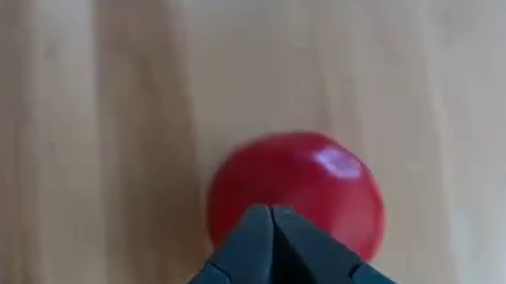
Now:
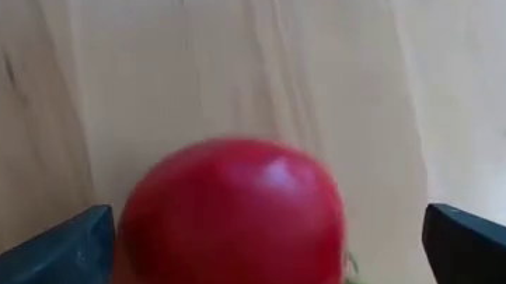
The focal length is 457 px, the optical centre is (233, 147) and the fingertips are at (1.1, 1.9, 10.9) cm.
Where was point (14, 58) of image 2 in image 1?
[149, 60]
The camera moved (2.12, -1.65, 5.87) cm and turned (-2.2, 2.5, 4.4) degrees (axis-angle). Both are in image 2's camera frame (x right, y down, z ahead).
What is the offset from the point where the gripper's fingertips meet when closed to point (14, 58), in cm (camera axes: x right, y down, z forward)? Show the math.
Match in image 1: (149, 60)
Lens distortion: small
Without the rotation = (149, 60) rotated by (2.2, -2.5, -4.4) degrees = (120, 48)
Parallax in x = 120 - 14 = 106 px
Pixels from centre = 120 - 233 = -113 px
Depth = (focal length * move right - pixels from centre * move ahead) / parallax = (457 * 2.12 - (-113) * 5.87) / 106 = (968.84 - (-663.31)) / 106 = 1632.15 / 106 = 15.4 cm
Right of the camera = (x - centre x) * depth / focal length = (14 - 233) * 15.4 / 457 = -7.4 cm
Down from the camera = (y - centre y) * depth / focal length = (58 - 147) * 15.4 / 457 = -3.0 cm
From the fingertips = (right, down, depth) - fingertips = (-7.4, -3.0, 15.4) - (1.1, 1.9, 10.9) = (-8.5, -4.9, 4.5) cm
Would closing now pinch that exact spot? no
